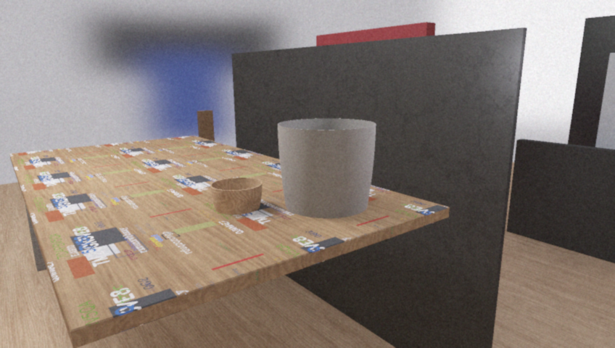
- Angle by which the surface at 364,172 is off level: 86°
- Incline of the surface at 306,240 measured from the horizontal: 0°
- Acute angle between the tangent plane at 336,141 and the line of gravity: 1°
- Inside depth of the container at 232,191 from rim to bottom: 6.3 cm
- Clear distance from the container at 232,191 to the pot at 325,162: 5.2 cm
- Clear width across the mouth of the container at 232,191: 12.8 cm
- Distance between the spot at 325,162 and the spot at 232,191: 24.4 cm
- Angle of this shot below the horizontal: 14°
